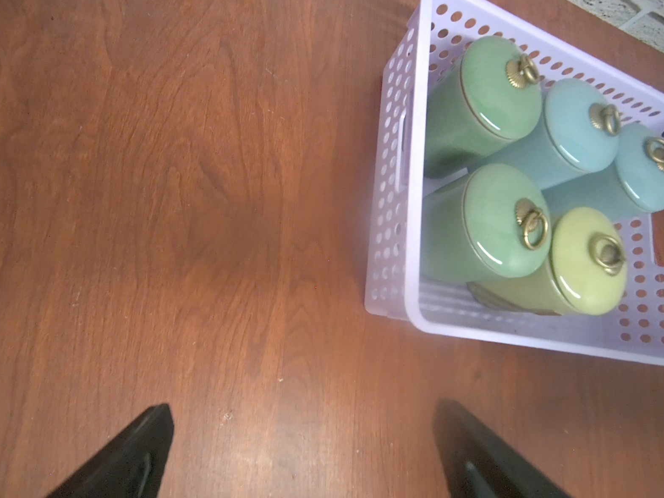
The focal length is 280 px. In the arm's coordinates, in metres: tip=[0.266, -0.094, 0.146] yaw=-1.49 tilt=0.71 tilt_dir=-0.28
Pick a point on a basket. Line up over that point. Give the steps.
Basket: at (643, 324)
Where the gripper would land: (257, 350)
Gap right in the image ≈ 0.409 m
Gap up in the image ≈ 0.010 m
Image right, in the arm's axes = (cos(yaw), sin(yaw)) = (cos(-1.49), sin(-1.49)) = (0.081, -0.997)
Image up, in the arm's axes = (-sin(yaw), cos(yaw)) = (0.997, 0.081)
Move = gap right * image right + gap up * image up = 0.409 * (0.081, -0.997) + 0.010 * (0.997, 0.081) = (0.043, -0.407) m
Target = tip + move = (0.266, -0.094) + (0.043, -0.407) = (0.309, -0.501) m
Distance to move = sqrt(0.043^2 + (-0.407)^2) = 0.409 m
Lined up already (within 0.02 m)? 0.409 >= 0.02, so no
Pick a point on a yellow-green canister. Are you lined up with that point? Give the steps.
Yellow-green canister: at (578, 283)
Where the gripper would land: (257, 350)
Gap right in the image ≈ 0.224 m
Gap up in the image ≈ 0.045 m
Image right, in the arm's axes = (cos(yaw), sin(yaw)) = (cos(-1.49), sin(-1.49)) = (0.081, -0.997)
Image up, in the arm's axes = (-sin(yaw), cos(yaw)) = (0.997, 0.081)
Move = gap right * image right + gap up * image up = 0.224 * (0.081, -0.997) + 0.045 * (0.997, 0.081) = (0.063, -0.220) m
Target = tip + move = (0.266, -0.094) + (0.063, -0.220) = (0.329, -0.314) m
Distance to move = sqrt(0.063^2 + (-0.220)^2) = 0.229 m
Lined up (within 0.02 m)? 0.229 >= 0.02, so no
